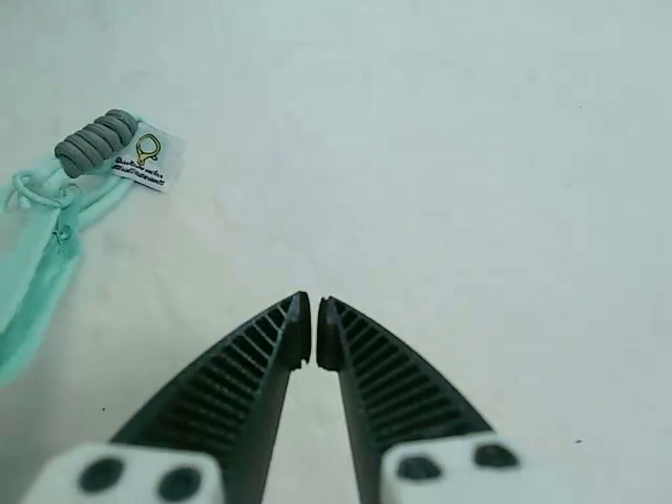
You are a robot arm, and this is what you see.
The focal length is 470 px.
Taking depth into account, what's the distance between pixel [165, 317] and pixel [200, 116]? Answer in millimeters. 123 mm.
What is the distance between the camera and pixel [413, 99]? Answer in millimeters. 294 mm.
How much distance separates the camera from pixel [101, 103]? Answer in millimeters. 271 mm.
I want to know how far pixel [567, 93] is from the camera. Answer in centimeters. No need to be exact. 31 cm.
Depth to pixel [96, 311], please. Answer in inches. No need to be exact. 8 in.
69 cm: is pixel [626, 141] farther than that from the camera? No.
